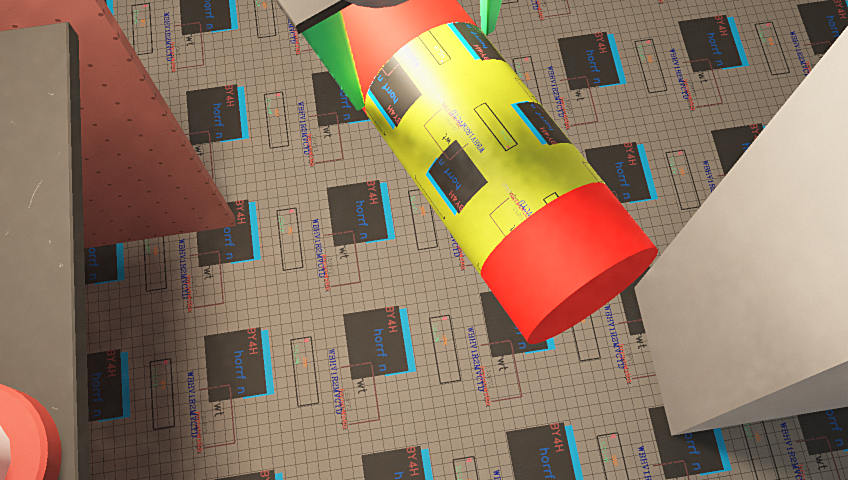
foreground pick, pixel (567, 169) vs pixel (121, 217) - pixel (567, 169)
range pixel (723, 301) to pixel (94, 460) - 104.7 cm
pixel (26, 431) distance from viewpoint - 67.5 cm
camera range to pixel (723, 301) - 112.0 cm
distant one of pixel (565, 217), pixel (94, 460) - pixel (94, 460)
